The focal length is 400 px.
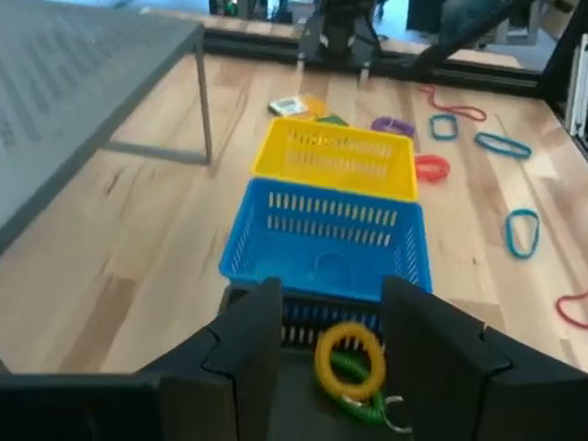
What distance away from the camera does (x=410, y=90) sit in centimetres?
64.1

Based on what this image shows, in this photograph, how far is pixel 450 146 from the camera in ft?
1.730

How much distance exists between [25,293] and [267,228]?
209 millimetres

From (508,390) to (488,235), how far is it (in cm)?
39.5

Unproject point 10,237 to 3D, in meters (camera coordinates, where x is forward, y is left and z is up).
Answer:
(0.177, 0.126, -0.007)

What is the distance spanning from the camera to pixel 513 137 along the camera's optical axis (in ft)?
1.831

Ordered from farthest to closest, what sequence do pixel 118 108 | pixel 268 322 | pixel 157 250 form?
pixel 157 250
pixel 118 108
pixel 268 322

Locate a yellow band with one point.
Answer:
(349, 355)

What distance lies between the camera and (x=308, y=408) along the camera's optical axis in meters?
0.270

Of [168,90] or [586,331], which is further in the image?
[168,90]

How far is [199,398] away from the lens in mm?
42

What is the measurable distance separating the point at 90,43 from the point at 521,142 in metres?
0.533

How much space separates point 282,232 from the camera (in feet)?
1.264

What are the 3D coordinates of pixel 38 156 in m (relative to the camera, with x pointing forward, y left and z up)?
(0.205, 0.131, 0.033)

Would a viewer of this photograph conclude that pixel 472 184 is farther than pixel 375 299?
Yes

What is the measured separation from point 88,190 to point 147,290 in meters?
0.152

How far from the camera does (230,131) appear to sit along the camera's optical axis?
0.513 metres

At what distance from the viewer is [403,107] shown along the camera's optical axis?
59.7 centimetres
